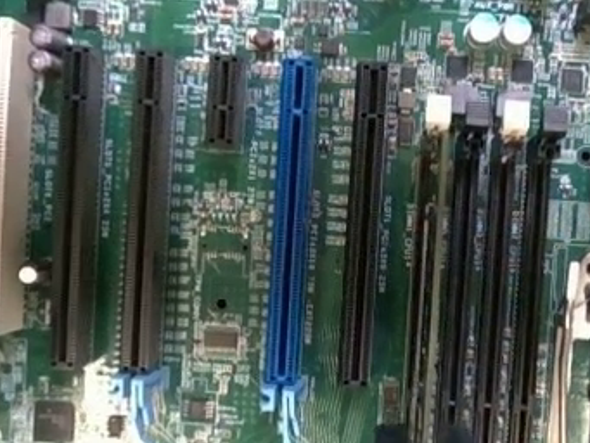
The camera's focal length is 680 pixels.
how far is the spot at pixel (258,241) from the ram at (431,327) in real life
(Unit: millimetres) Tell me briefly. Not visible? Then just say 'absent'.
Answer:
About 55 mm, straight-line.
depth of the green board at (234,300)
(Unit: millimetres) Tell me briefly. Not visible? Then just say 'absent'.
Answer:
About 197 mm from the camera.
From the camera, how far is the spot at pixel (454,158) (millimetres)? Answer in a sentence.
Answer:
It's 187 mm away.
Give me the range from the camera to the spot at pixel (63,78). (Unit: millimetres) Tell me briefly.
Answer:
About 194 mm.
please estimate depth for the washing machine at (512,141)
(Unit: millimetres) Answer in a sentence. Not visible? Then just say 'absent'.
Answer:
absent
